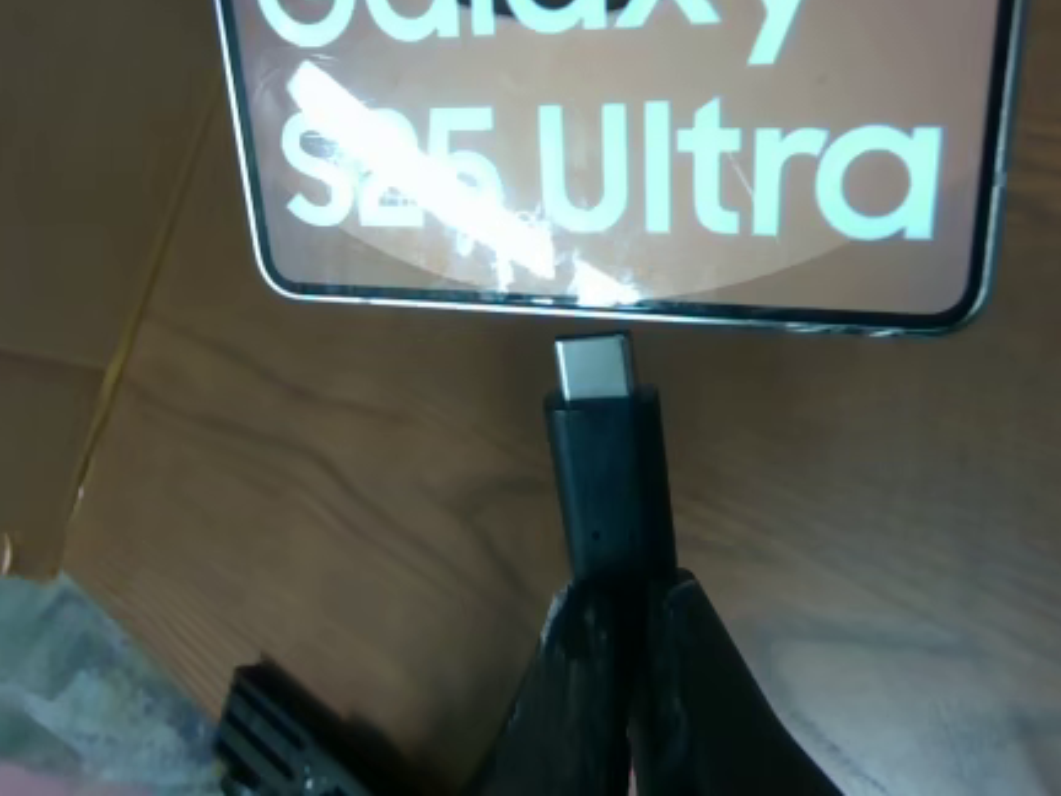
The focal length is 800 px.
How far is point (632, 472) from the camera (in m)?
0.094
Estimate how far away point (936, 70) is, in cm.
6.6
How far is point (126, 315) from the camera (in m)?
0.798
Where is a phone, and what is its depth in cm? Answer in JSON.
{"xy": [644, 116], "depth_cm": 7.3}
